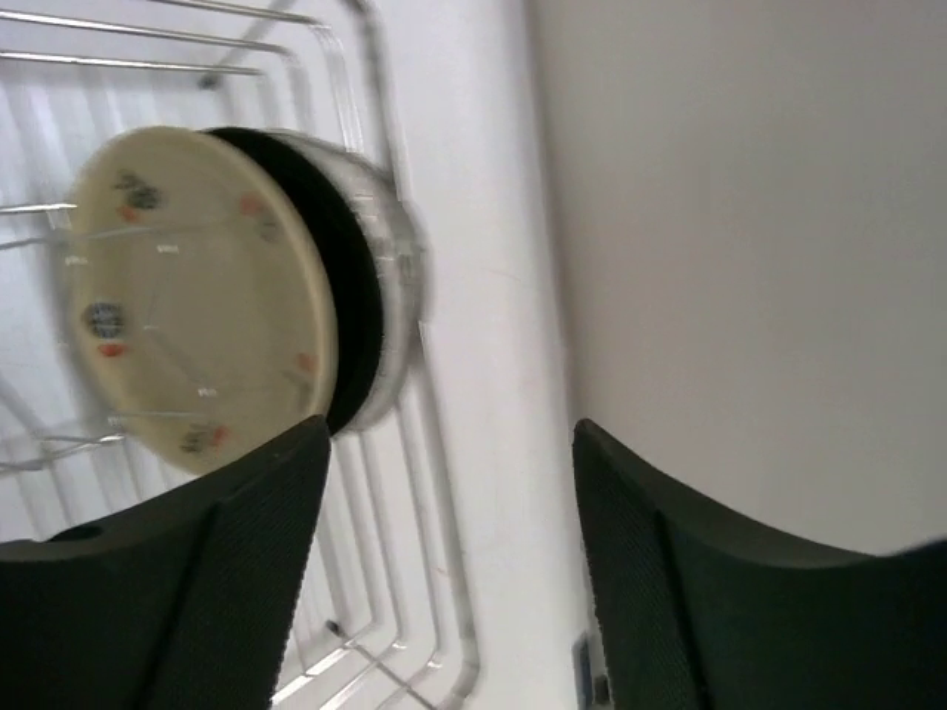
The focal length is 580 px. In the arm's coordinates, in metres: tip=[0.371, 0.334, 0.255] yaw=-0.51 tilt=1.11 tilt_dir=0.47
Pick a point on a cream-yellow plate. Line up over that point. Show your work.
Cream-yellow plate: at (201, 314)
Going straight down, the gripper lands at: (163, 384)
Gap right in the image: about 0.005 m
Gap up in the image: about 0.032 m
Image right, in the arm's axes = (cos(yaw), sin(yaw)) = (cos(-0.51), sin(-0.51)) = (0.873, -0.488)
Image up, in the arm's axes = (-sin(yaw), cos(yaw)) = (0.488, 0.873)
Move = gap right * image right + gap up * image up = 0.005 * (0.873, -0.488) + 0.032 * (0.488, 0.873) = (0.020, 0.025) m
Goal = tip + move = (0.371, 0.334) + (0.020, 0.025) = (0.391, 0.359) m
Distance to move = sqrt(0.020^2 + 0.025^2) = 0.032 m
Lined up already (within 0.02 m)? 0.032 >= 0.02, so no
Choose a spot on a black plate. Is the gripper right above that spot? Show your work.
Black plate: at (333, 228)
Going straight down, the gripper lands at: (163, 384)
Gap right in the image: about 0.030 m
Gap up in the image: about 0.066 m
Image right, in the arm's axes = (cos(yaw), sin(yaw)) = (cos(-0.51), sin(-0.51)) = (0.873, -0.488)
Image up, in the arm's axes = (-sin(yaw), cos(yaw)) = (0.488, 0.873)
Move = gap right * image right + gap up * image up = 0.030 * (0.873, -0.488) + 0.066 * (0.488, 0.873) = (0.058, 0.043) m
Goal = tip + move = (0.371, 0.334) + (0.058, 0.043) = (0.429, 0.377) m
Distance to move = sqrt(0.058^2 + 0.043^2) = 0.072 m
Lined up (within 0.02 m)? 0.072 >= 0.02, so no
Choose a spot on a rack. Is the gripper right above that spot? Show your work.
Rack: at (382, 636)
Going straight down, the gripper lands at: (163, 384)
Gap right in the image: about 0.180 m
Gap up in the image: about -0.212 m
Image right, in the arm's axes = (cos(yaw), sin(yaw)) = (cos(-0.51), sin(-0.51)) = (0.873, -0.488)
Image up, in the arm's axes = (-sin(yaw), cos(yaw)) = (0.488, 0.873)
Move = gap right * image right + gap up * image up = 0.180 * (0.873, -0.488) + (-0.212) * (0.488, 0.873) = (0.054, -0.273) m
Goal = tip + move = (0.371, 0.334) + (0.054, -0.273) = (0.425, 0.061) m
Distance to move = sqrt(0.054^2 + (-0.273)^2) = 0.278 m
Lined up (within 0.02 m)? 0.278 >= 0.02, so no
